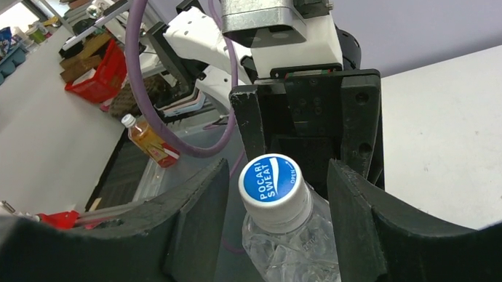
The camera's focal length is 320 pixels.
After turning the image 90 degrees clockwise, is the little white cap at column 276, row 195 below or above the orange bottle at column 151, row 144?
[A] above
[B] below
B

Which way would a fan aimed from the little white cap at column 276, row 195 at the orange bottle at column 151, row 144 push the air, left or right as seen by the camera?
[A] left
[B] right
A

